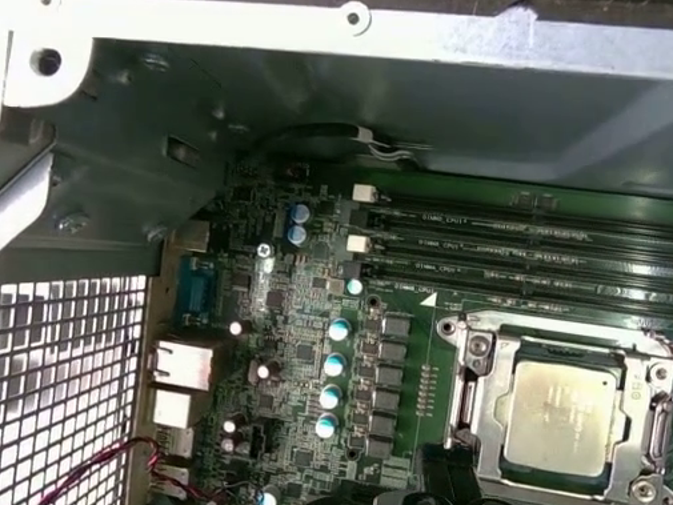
**For this image, determine the depth of the perforated grille at x=47, y=411. In centimetres, please.**
14.9

**Please report the distance between the lens and the spot at pixel x=359, y=196. In centimetres, please.**
20.7

**Give me the range from the camera to the thin metal lever at x=661, y=428. In centimetres, please.**
20.2

**Measure how far the thin metal lever at x=661, y=428 and the spot at pixel x=359, y=196 are from each other. In centimetres, please.**
14.6

**How far off is the cpu cover at x=489, y=391 from the perforated grille at x=47, y=411? In centimetres, please.**
15.7

**how far behind the spot at pixel x=564, y=69, depth-wise, is the spot at pixel x=600, y=172? In centimetres, please.**
11.2

**I need to know which is nearer the camera, the spot at pixel x=88, y=377 or the cpu cover at x=489, y=391.**
spot at pixel x=88, y=377

**How much more depth does the spot at pixel x=259, y=341 have than the spot at pixel x=123, y=399? In centimetres, please.**
3.8

